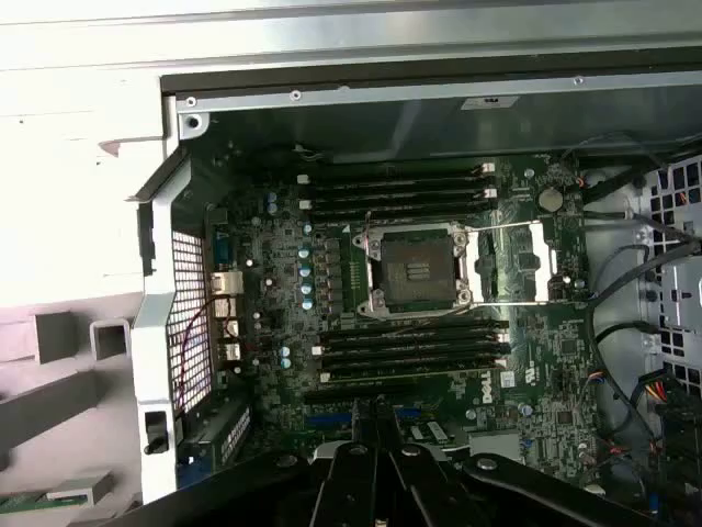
the spot at <246, 149> or the spot at <127, 200> farther away - the spot at <246, 149>
the spot at <68, 265> distance from the spot at <246, 149> - 20.5 cm
Euclidean distance the spot at <127, 200> to the spot at <653, 85> - 26.6 cm
the spot at <446, 23> distance from lens - 37.3 cm
far object the spot at <653, 85> vs the spot at <68, 265> - the spot at <68, 265>
the spot at <265, 301> camera depth - 35.4 cm
the spot at <76, 22> z-depth - 37.4 cm
